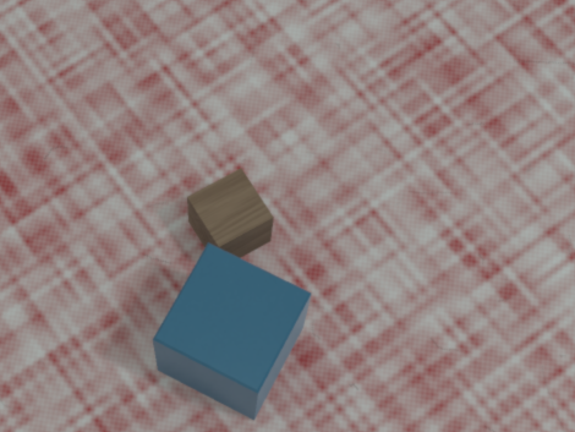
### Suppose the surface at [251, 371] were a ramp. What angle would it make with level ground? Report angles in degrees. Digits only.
0

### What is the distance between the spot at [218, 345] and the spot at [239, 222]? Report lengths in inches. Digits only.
2

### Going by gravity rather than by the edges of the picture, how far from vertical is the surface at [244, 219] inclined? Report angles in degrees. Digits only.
90

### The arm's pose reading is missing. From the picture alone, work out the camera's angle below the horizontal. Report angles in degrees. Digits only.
66

